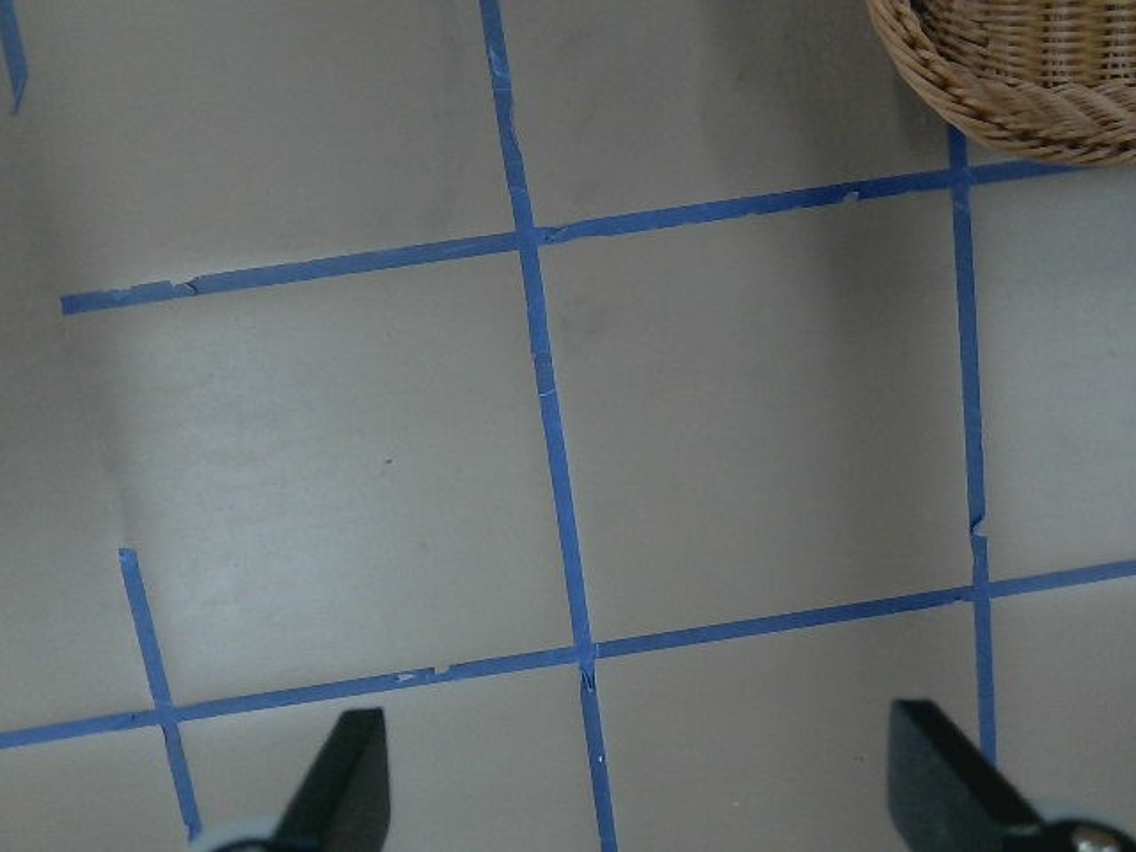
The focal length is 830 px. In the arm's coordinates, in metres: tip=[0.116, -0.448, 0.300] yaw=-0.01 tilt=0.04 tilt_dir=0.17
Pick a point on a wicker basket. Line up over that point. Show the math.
Wicker basket: at (1010, 80)
Where the gripper would land: (572, 473)
Offset right in the image ≈ 0.229 m
Offset up in the image ≈ 0.203 m
Image right, in the arm's axes = (cos(yaw), sin(yaw)) = (cos(-0.01), sin(-0.01)) = (1.000, -0.010)
Image up, in the arm's axes = (-sin(yaw), cos(yaw)) = (0.010, 1.000)
Move = offset right * image right + offset up * image up = 0.229 * (1.000, -0.010) + 0.203 * (0.010, 1.000) = (0.231, 0.201) m
New position = tip + move = (0.116, -0.448) + (0.231, 0.201) = (0.347, -0.247) m
Length of the move = sqrt(0.231^2 + 0.201^2) = 0.306 m
Lined up before moving (within 0.02 m)? 0.306 >= 0.02, so no
